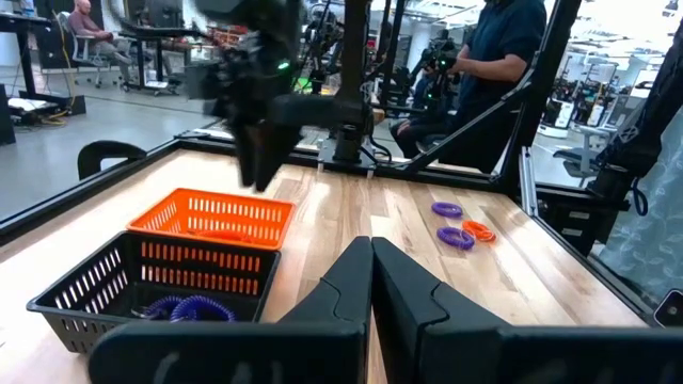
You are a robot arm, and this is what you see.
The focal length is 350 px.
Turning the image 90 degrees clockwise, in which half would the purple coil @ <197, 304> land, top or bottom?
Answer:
top
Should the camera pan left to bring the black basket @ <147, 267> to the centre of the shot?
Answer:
yes
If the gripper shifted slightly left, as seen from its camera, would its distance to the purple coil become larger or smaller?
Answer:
smaller
